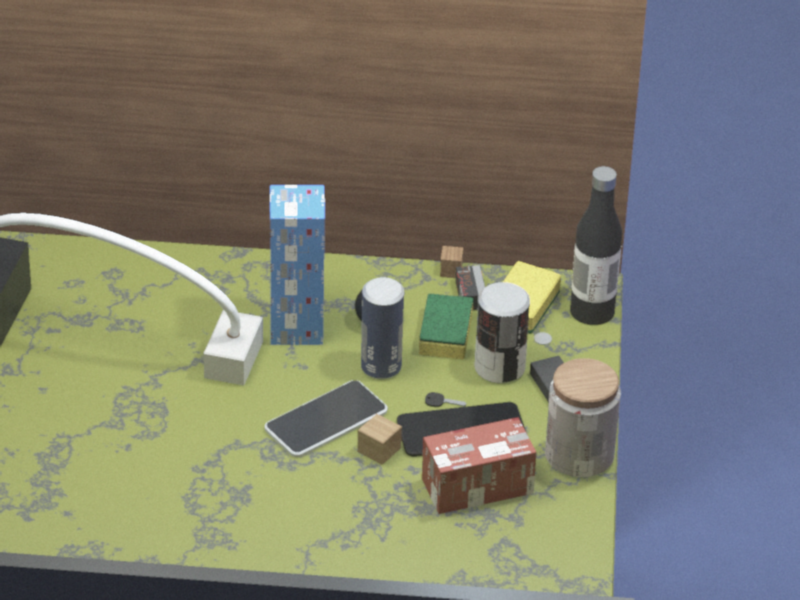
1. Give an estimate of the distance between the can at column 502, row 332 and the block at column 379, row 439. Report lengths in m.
About 0.22 m.
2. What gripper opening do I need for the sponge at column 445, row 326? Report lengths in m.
About 0.06 m.
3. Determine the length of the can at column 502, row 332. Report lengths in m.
About 0.13 m.
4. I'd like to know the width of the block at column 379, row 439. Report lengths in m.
About 0.06 m.
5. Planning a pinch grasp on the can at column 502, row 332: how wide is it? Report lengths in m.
About 0.07 m.
